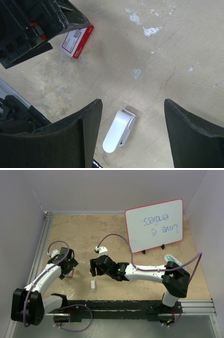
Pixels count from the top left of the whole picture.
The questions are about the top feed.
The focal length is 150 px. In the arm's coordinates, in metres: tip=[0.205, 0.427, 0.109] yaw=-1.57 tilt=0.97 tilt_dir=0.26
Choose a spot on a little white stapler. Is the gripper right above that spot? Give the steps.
Little white stapler: pixel (120, 130)
Where the gripper would land: (155, 97)
Gap right in the picture ≈ -0.045 m
Gap up in the picture ≈ -0.048 m
Picture right, in the arm's axes = (cos(yaw), sin(yaw)) = (cos(-1.57), sin(-1.57)) = (0.001, -1.000)
Picture up, in the arm's axes = (-sin(yaw), cos(yaw)) = (1.000, 0.001)
Move = gap right × picture right + gap up × picture up = -0.045 × (0.001, -1.000) + (-0.048) × (1.000, 0.001) = (-0.048, 0.045) m
Goal = tip + move = (0.205, 0.427) + (-0.048, 0.045) = (0.157, 0.472) m
Length of the move = √((-0.048)² + 0.045²) = 0.066 m
Lined up (within 0.02 m)? 0.066 ≥ 0.02, so no
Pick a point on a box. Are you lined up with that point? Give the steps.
Box: pixel (76, 42)
Where the gripper would land: (155, 97)
Gap right in the picture ≈ -0.136 m
Gap up in the picture ≈ 0.097 m
Picture right, in the arm's axes = (cos(yaw), sin(yaw)) = (cos(-1.57), sin(-1.57)) = (0.001, -1.000)
Picture up, in the arm's axes = (-sin(yaw), cos(yaw)) = (1.000, 0.001)
Move = gap right × picture right + gap up × picture up = -0.136 × (0.001, -1.000) + 0.097 × (1.000, 0.001) = (0.097, 0.136) m
Goal = tip + move = (0.205, 0.427) + (0.097, 0.136) = (0.302, 0.563) m
Length of the move = √(0.097² + 0.136²) = 0.167 m
Lined up (within 0.02 m)? 0.167 ≥ 0.02, so no
